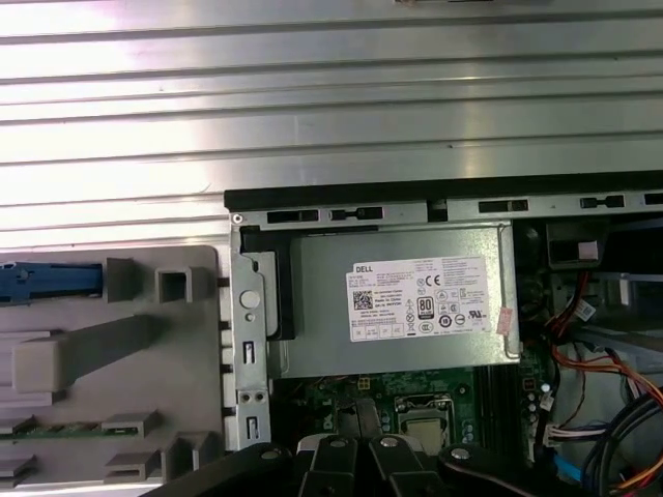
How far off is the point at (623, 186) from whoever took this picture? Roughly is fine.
22 cm
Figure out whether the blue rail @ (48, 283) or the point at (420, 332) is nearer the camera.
the point at (420, 332)
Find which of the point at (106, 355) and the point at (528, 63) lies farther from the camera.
the point at (528, 63)
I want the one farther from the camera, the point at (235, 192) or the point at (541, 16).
the point at (541, 16)
